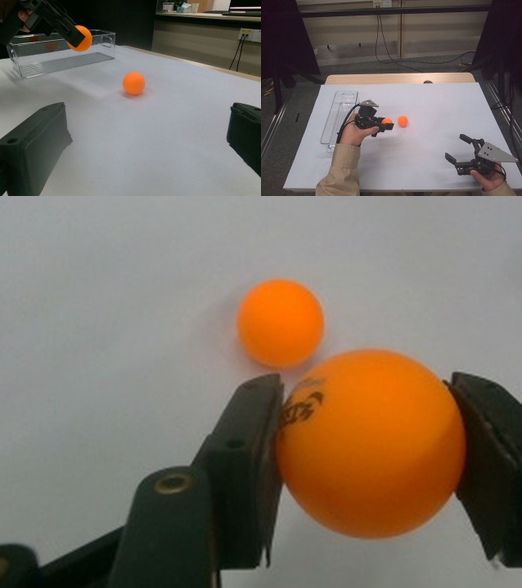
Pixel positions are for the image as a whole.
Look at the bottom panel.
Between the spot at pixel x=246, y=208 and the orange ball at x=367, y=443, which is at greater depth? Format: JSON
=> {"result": "spot at pixel x=246, y=208"}
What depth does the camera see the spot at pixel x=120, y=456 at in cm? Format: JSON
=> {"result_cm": 18.1}
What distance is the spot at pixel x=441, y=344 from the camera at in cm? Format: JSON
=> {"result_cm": 23.9}
